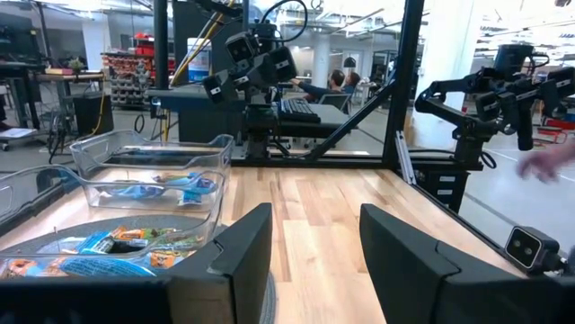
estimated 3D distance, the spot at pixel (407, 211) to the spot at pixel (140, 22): 468 cm
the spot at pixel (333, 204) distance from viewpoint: 55 cm
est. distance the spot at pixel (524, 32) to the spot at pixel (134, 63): 505 cm
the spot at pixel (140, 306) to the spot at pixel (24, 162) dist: 389 cm
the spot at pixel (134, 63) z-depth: 392 cm
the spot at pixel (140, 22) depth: 403 cm
